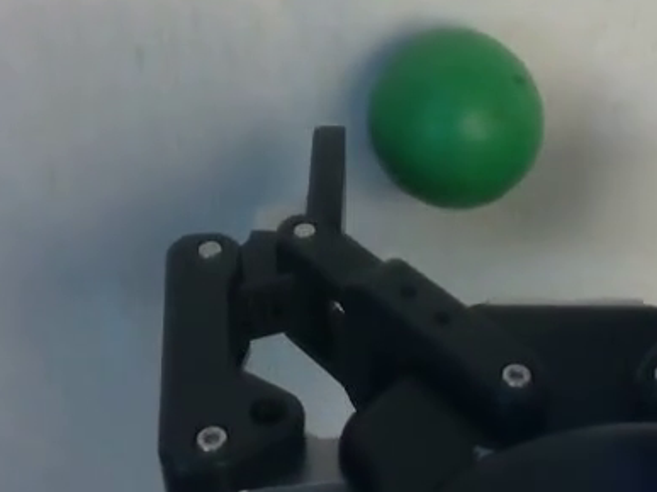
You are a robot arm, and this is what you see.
Q: depth of the green ball
[centimetres] Reply in plain English.
A: 23.7 centimeters from the camera.
Q: What's the minimum gripper opening that fits around the green ball in centimetres? Reply in plain English.
A: Around 4.1 centimeters, I'd say.
